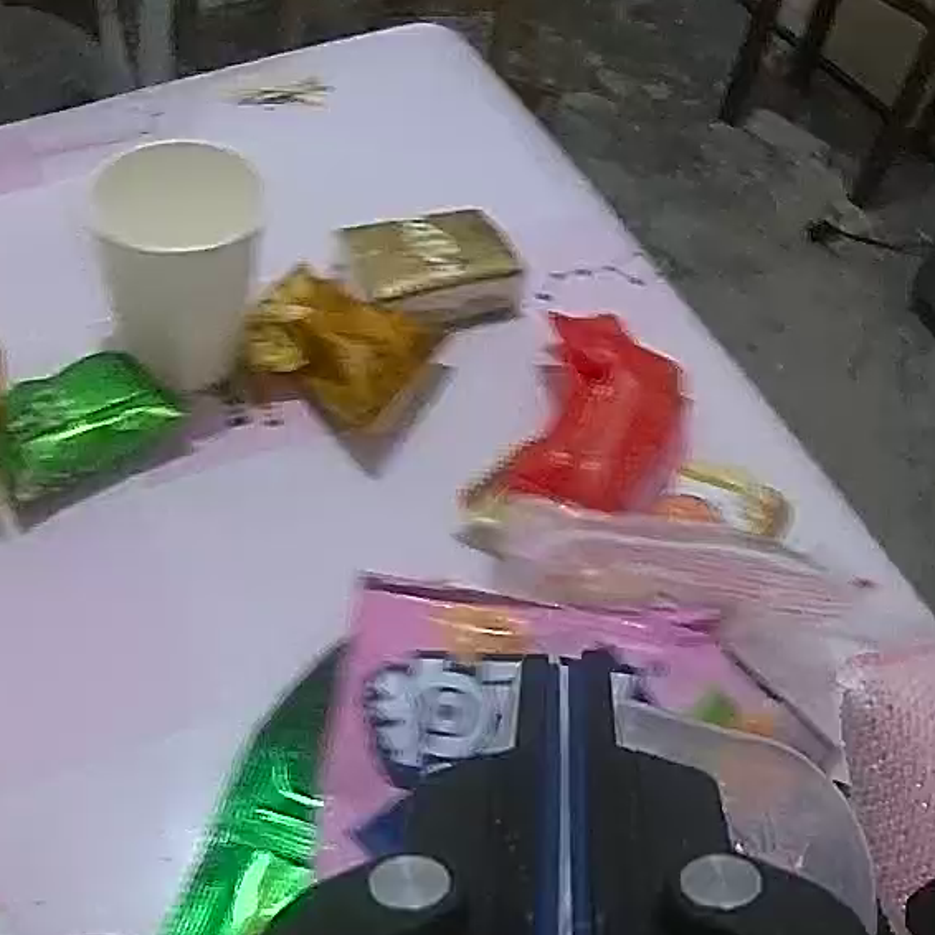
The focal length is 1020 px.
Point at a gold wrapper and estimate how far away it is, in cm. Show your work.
Position in the image: (446, 268)
Opposite edges: (350, 285), (518, 257)
Size in pixels = √((518 − 350)² + (285 − 257)²) = 170 px
Real size ≈ 7.6 cm
Distance from the camera = focal length × real size / size in pixels = 1020 × 7.6 / 170 = 45.6 cm
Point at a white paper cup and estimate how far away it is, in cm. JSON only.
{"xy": [180, 208], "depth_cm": 36.5}
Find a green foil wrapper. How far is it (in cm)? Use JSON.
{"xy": [70, 425], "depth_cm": 33.9}
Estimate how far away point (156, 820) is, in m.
0.278
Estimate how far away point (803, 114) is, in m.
1.668
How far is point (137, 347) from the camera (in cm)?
37.3
